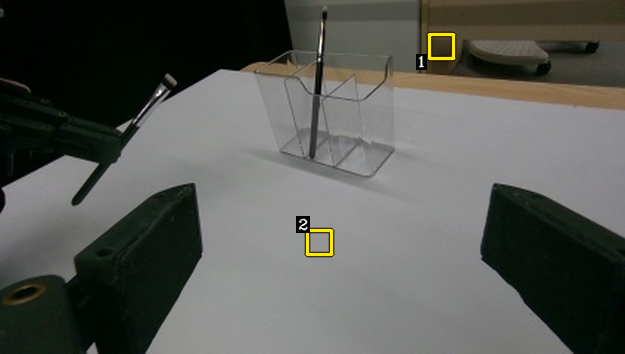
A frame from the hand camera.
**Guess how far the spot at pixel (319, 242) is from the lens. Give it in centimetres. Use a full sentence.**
The z-distance from the camera to the spot at pixel (319, 242) is 27.0 cm.

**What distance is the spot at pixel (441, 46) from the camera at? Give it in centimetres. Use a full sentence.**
The scene depth at the spot at pixel (441, 46) is 158.8 cm.

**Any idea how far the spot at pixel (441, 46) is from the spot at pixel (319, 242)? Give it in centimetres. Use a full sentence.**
In the real scene, the spot at pixel (441, 46) and the spot at pixel (319, 242) are separated by 162.5 cm, point to point.

